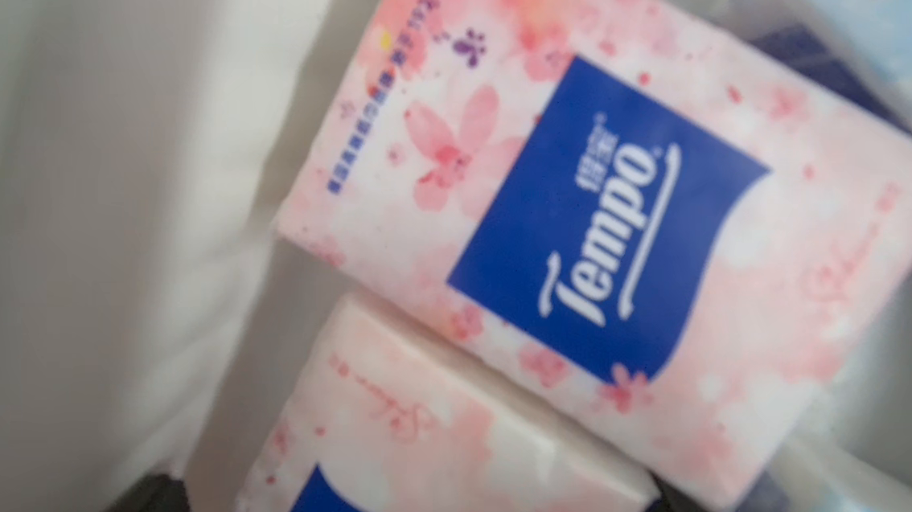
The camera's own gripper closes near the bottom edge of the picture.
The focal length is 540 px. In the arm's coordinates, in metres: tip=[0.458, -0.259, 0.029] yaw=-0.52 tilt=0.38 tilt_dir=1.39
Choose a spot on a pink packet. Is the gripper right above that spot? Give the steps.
Pink packet: pixel (576, 175)
Where the gripper would land: (404, 500)
Gap right in the picture ≈ 0.025 m
Gap up in the picture ≈ 0.055 m
Picture right, in the arm's axes = (cos(yaw), sin(yaw)) = (cos(-0.52), sin(-0.52)) = (0.868, -0.497)
Picture up, in the arm's axes = (-sin(yaw), cos(yaw)) = (0.497, 0.868)
Move = gap right × picture right + gap up × picture up = 0.025 × (0.868, -0.497) + 0.055 × (0.497, 0.868) = (0.049, 0.035) m
Target = tip + move = (0.458, -0.259) + (0.049, 0.035) = (0.507, -0.224) m
Length of the move = √(0.049² + 0.035²) = 0.060 m
Lined up (within 0.02 m)? 0.060 ≥ 0.02, so no
